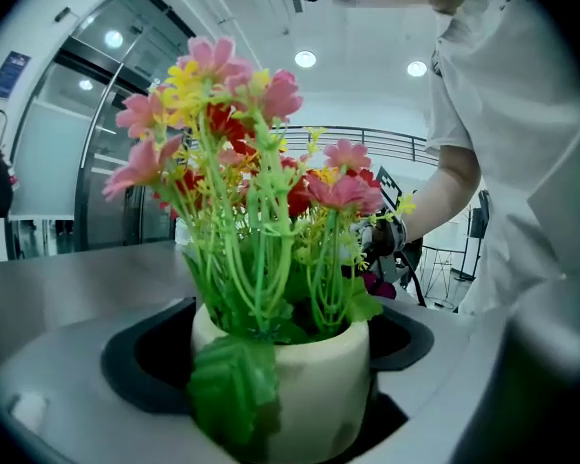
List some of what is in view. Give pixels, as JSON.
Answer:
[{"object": "flower pot", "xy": [311, 395]}]

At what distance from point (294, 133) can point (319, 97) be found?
1.45 meters

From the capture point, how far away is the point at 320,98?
11.735 feet

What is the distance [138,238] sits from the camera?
1645 millimetres

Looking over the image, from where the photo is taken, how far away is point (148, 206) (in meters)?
1.75

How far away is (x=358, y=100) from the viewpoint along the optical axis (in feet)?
10.82

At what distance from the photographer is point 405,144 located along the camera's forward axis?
121.59 inches

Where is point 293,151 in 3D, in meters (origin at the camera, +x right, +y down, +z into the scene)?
(0.118, -2.255, 3.928)

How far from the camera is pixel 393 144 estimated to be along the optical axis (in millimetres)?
3185

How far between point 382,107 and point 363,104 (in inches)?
21.49

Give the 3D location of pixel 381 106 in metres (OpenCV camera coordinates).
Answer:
(2.629, -3.468, 3.143)

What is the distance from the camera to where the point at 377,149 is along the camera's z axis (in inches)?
131.23

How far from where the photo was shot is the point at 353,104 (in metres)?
3.36
